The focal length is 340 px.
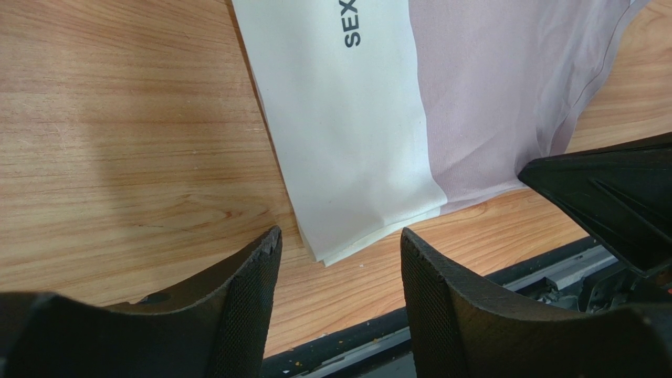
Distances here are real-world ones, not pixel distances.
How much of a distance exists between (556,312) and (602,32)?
257 mm

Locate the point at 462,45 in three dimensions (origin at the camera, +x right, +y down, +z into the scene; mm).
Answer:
(63, -76, 174)

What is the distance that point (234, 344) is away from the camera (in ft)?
0.290

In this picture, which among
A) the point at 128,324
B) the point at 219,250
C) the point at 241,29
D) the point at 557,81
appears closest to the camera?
the point at 128,324

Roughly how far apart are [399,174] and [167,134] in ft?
0.361

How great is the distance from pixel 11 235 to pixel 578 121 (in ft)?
1.058

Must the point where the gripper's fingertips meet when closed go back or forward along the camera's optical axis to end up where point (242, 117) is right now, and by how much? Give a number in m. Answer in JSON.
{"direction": "back", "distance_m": 0.018}

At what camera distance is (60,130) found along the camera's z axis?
0.105 metres

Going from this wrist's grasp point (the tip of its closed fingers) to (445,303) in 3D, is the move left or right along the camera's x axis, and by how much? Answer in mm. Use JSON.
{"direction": "right", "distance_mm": 27}

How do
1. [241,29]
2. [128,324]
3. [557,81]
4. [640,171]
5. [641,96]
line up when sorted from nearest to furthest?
[128,324], [241,29], [640,171], [557,81], [641,96]

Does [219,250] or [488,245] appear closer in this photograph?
[219,250]

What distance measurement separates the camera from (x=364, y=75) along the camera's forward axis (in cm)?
15.2

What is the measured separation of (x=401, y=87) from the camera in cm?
16.4

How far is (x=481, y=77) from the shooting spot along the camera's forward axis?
18.8cm

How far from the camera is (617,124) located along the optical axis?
0.283m

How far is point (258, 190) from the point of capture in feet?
0.469

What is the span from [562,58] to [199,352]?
0.258 metres

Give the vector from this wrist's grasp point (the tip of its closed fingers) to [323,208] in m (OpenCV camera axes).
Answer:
(-0.008, -0.011, 0.012)

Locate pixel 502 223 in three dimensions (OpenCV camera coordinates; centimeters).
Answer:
(11.4, 2.2, 24.0)

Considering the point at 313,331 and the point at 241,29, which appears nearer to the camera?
the point at 241,29

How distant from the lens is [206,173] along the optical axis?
131mm

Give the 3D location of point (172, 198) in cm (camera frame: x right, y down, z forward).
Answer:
(-6.3, 0.2, 12.7)

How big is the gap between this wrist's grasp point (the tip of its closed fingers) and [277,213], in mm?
29

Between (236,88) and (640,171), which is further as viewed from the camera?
(640,171)

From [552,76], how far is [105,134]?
246mm

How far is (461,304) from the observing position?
7.4cm

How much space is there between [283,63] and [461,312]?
4.24 inches
